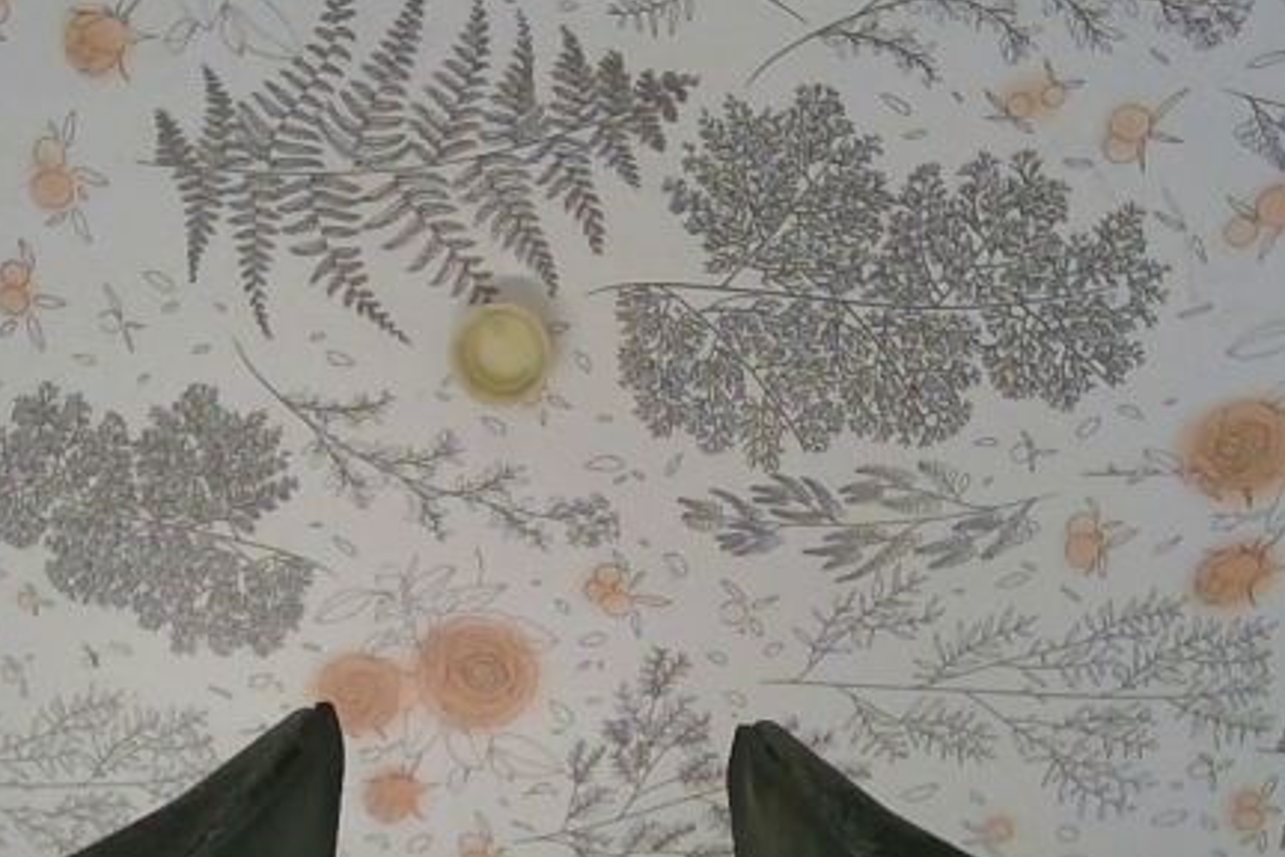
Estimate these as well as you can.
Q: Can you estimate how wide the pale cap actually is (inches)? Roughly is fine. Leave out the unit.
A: 1
